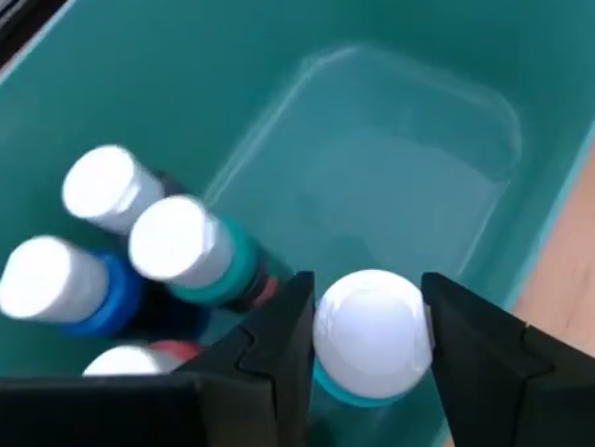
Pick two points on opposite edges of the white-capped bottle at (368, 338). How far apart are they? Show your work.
Physical size ≈ 2.4 cm
Endpoints: (314, 338), (430, 338)
Size in the image = 430 − 314 = 116 px
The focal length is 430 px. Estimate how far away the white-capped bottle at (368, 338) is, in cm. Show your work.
Distance = focal length × physical size / size in the image = 430 × 2.4 / 116 = 8.9 cm
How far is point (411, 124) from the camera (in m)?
0.245
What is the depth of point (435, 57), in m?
0.242
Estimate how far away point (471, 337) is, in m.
0.074
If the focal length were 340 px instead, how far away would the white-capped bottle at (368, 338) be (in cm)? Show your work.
Distance = focal length × physical size / size in the image = 340 × 2.4 / 116 = 7.0 cm
